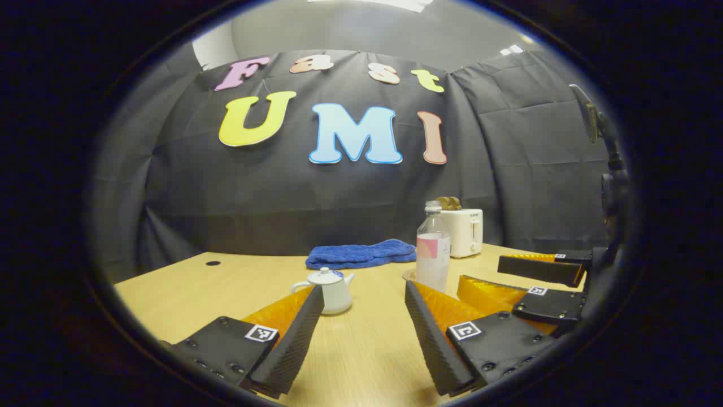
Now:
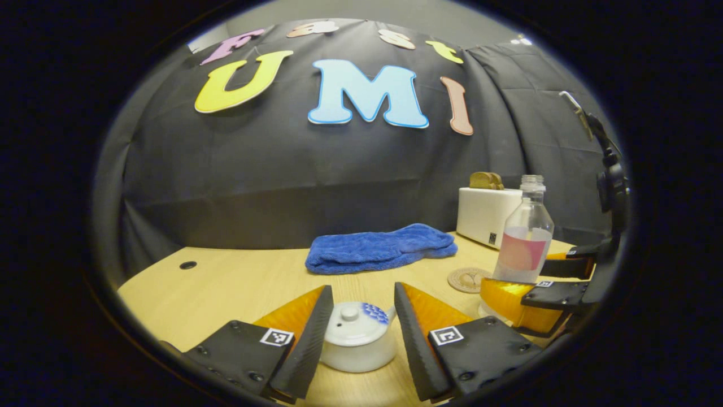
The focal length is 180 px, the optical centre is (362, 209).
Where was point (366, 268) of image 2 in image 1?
[346, 266]
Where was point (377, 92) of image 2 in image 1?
[361, 135]
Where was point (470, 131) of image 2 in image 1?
[442, 160]
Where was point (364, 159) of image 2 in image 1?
[350, 189]
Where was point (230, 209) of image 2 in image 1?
[249, 224]
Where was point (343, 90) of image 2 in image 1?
[335, 134]
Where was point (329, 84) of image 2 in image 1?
[324, 129]
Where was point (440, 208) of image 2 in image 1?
[412, 227]
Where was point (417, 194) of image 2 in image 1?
[393, 215]
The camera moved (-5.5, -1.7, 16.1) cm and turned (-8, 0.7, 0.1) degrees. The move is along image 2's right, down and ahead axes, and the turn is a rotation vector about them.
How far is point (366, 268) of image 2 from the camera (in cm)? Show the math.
Same point in image 1: (346, 266)
Lens distortion: too large to triangulate
Estimated depth ≈ 33.2 cm
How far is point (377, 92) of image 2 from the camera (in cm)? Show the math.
Same point in image 1: (361, 135)
Lens distortion: too large to triangulate
Estimated depth ≈ 44.5 cm
